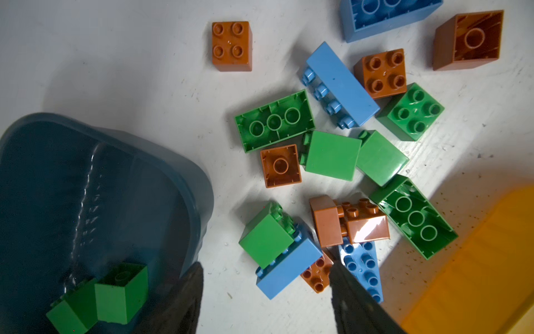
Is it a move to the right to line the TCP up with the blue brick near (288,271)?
Yes

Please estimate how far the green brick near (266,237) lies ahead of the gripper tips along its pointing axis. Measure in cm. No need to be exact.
6cm

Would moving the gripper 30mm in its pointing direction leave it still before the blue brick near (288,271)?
Yes

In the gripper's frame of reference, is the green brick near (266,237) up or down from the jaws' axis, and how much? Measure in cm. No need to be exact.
4cm down

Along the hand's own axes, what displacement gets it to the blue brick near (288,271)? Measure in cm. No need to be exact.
2cm right, 7cm down, 5cm forward

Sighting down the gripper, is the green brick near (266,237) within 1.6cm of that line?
No

